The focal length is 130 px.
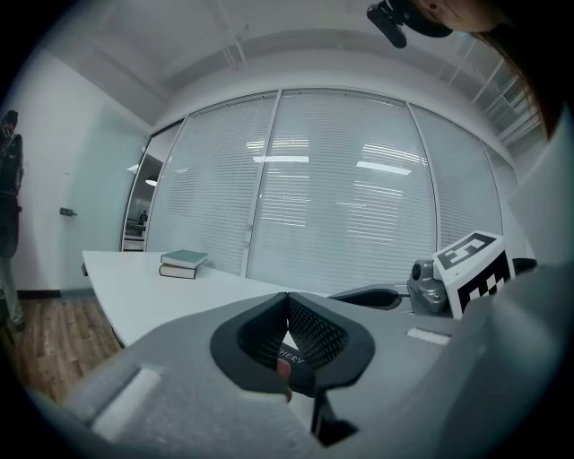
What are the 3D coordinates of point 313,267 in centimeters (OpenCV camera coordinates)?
(13.8, 20.4, 67.6)

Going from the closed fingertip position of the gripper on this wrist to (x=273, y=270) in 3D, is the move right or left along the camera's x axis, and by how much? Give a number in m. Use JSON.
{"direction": "left", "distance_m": 0.082}

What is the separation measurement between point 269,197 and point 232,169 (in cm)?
36.6

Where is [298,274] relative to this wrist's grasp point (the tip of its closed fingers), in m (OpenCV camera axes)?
(0.052, 0.191, 0.575)

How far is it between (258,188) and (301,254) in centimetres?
45.4

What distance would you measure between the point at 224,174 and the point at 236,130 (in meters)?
0.420

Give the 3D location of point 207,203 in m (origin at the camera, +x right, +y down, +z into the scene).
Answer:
(-0.551, -0.170, 0.857)

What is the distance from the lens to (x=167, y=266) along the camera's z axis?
0.467 meters

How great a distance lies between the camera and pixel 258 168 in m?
0.802

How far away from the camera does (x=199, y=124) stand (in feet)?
3.418

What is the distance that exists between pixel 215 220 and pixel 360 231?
2.842 ft

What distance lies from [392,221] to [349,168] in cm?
38.9

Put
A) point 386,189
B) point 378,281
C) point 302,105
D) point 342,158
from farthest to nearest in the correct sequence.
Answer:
1. point 302,105
2. point 342,158
3. point 386,189
4. point 378,281

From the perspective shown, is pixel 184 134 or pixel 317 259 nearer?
pixel 317 259

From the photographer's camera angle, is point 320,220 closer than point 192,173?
Yes

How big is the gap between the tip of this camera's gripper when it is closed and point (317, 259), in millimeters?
598

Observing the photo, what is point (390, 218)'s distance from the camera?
0.632 metres

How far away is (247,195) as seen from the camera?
805 mm

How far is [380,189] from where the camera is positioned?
0.661 m

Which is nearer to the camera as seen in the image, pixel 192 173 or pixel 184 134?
pixel 192 173

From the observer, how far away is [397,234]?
614 mm

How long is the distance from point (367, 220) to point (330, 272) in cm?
33.6

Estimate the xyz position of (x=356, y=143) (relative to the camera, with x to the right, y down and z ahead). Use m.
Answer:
(0.441, -0.535, 0.720)

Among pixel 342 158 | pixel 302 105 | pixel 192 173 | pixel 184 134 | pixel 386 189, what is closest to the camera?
pixel 386 189

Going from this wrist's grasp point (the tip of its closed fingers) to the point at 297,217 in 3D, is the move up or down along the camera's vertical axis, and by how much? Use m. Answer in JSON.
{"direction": "up", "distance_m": 0.112}

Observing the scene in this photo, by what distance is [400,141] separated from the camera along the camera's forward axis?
66.7 centimetres

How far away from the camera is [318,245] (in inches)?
27.04
